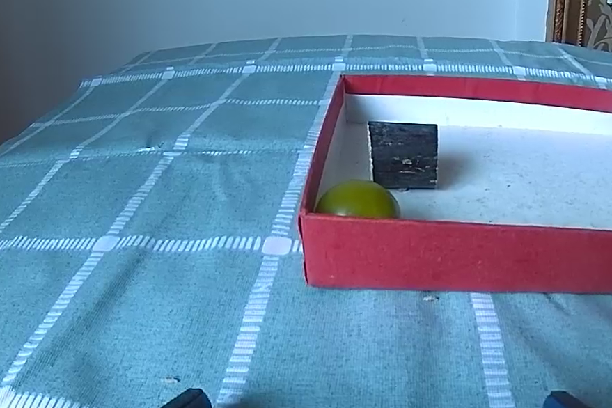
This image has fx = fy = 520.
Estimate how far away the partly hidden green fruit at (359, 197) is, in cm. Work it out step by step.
Real size ~ 3.0 cm
Endpoints: (322, 195), (396, 200)
Size in the image = sqrt((396 - 322)**2 + (200 - 195)**2) = 74 px
Distance from the camera = focal length * real size / size in the image = 520 * 3.0 / 74 = 21.1 cm
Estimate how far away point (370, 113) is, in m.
0.343
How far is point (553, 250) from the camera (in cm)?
18.8
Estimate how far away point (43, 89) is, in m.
0.718
